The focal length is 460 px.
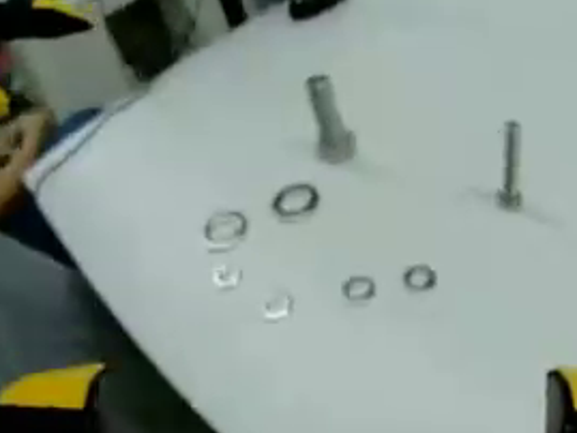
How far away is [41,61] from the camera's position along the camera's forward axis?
1.810m

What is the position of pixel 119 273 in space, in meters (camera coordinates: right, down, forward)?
(-0.130, 0.045, 0.332)

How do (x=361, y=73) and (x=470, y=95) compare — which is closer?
(x=470, y=95)

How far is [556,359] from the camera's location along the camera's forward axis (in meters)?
0.186

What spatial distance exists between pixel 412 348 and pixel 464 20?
422mm

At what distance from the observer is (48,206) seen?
444 millimetres

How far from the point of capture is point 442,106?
1.190 ft

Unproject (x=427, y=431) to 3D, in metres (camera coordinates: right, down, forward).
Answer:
(0.062, 0.100, 0.185)

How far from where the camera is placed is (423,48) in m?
0.451

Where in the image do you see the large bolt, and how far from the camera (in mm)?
(327, 116), 330 mm

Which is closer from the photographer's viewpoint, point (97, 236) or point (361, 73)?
point (97, 236)

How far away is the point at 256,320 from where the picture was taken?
264mm

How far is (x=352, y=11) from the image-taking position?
593mm

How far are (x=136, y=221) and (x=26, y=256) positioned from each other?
0.100 meters

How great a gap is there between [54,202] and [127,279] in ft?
0.628

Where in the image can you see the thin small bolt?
[509,170]

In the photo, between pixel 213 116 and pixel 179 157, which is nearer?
pixel 179 157

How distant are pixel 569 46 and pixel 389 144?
0.237 meters

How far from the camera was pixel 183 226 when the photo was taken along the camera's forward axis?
351 mm
